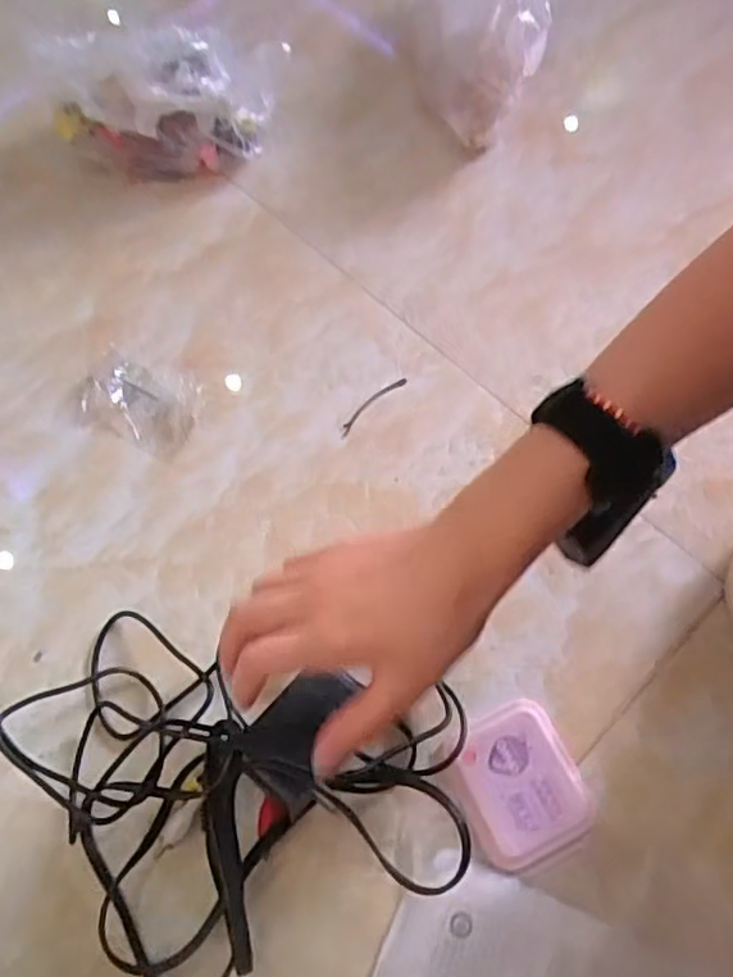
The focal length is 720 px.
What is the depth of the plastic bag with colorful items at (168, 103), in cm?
54.0
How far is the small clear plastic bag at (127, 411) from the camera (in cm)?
48.9
